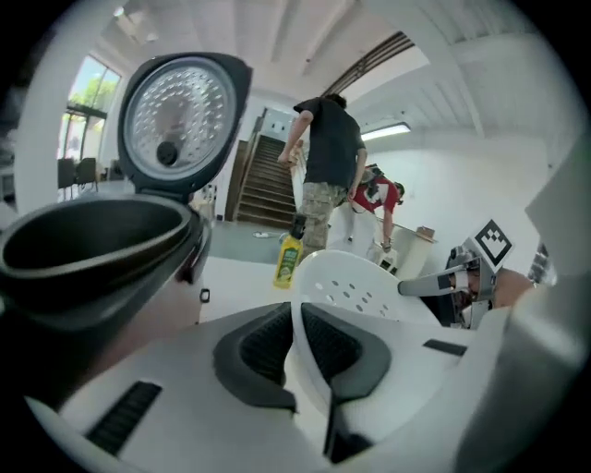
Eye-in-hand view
The distance from the camera to the surface at (x=233, y=173) is 1.91 meters.
Seen from the camera, of the surface at (x=195, y=190) and the surface at (x=406, y=236) the further one is the surface at (x=406, y=236).
Measured from the camera, the surface at (x=321, y=156) is 0.85 meters away.
The surface at (x=392, y=174) is at a depth of 2.25 meters.
The distance from the camera to the surface at (x=231, y=184) is 1.97 meters.
In camera coordinates, the surface at (x=406, y=187) has a depth of 1.98 meters.
